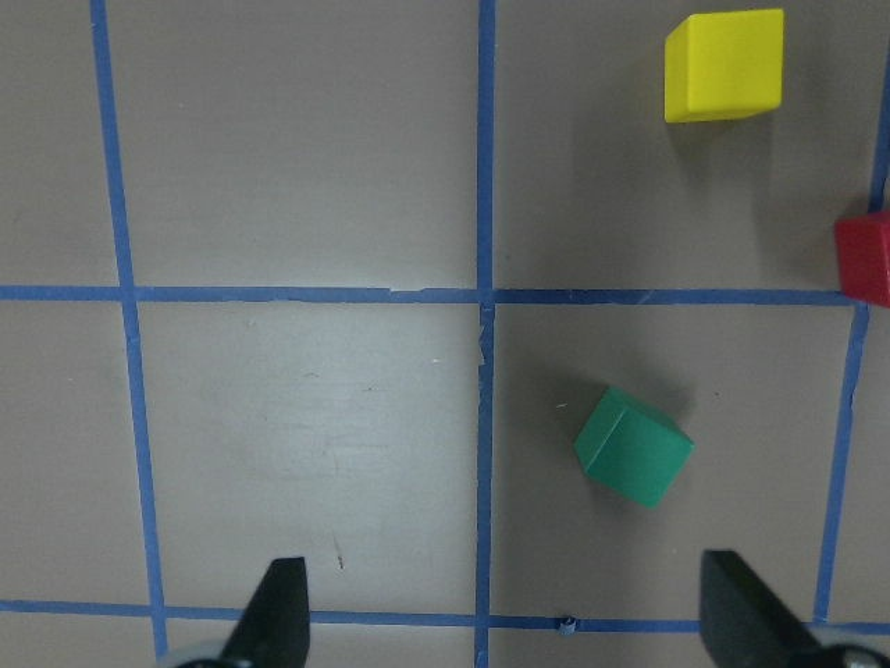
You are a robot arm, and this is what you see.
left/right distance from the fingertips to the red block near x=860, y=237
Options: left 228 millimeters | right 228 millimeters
right 228 millimeters
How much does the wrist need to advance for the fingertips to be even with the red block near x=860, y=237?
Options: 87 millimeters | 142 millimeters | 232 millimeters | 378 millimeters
232 millimeters
